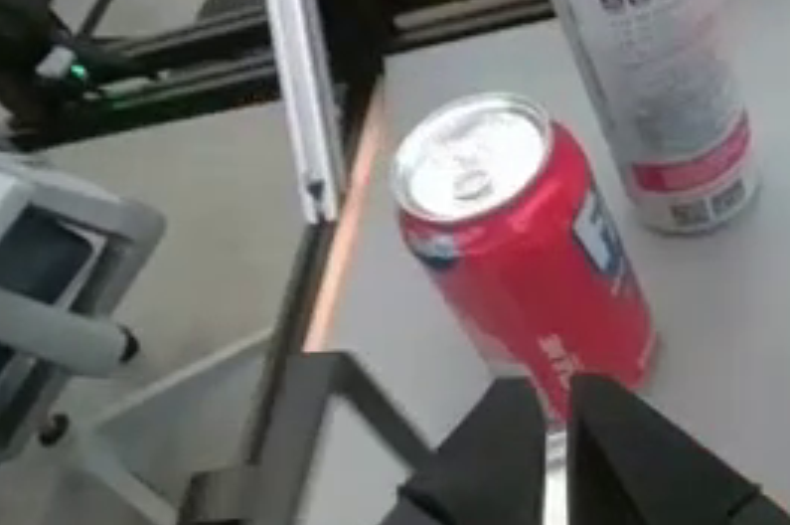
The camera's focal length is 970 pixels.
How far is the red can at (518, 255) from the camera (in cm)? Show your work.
Real size: about 5.9 cm
Endpoints: (441, 292), (606, 215)
Size in the image = sqrt((606 - 441)^2 + (292 - 215)^2) = 182 px
Distance = focal length * real size / size in the image = 970 * 5.9 / 182 = 31.4 cm
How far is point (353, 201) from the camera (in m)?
0.506
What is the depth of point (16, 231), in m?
1.103
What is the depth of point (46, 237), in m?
1.126
